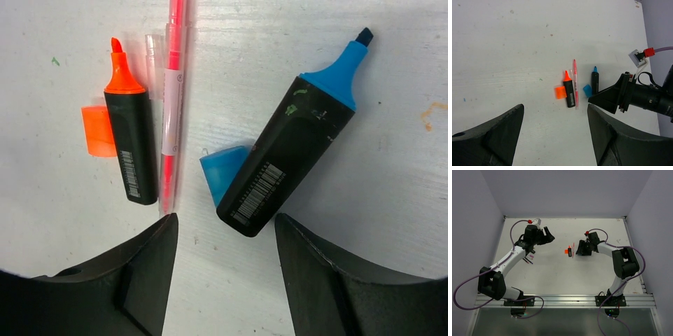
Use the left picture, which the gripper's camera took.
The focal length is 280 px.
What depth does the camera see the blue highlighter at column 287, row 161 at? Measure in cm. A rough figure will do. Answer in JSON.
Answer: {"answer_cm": 11}
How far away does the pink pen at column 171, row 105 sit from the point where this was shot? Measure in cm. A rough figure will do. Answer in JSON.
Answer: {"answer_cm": 15}
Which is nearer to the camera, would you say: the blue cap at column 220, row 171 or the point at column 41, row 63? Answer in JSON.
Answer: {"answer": "blue cap at column 220, row 171"}
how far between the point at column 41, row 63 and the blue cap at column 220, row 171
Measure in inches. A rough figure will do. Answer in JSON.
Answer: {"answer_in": 6}
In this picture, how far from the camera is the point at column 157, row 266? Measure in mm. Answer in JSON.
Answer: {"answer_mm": 105}
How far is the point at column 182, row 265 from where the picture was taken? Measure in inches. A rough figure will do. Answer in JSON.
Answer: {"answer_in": 8}
